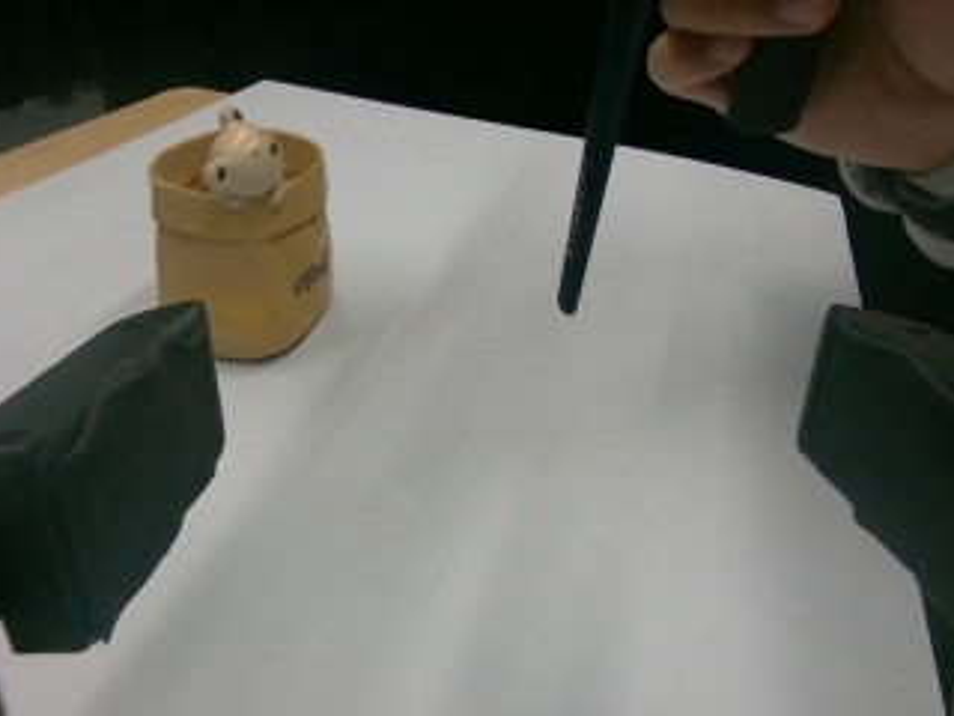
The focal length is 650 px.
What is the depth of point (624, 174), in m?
0.493
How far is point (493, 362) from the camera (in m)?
0.305
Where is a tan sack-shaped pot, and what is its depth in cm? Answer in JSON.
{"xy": [242, 258], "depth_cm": 26.2}
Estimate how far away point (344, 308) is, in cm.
32.9
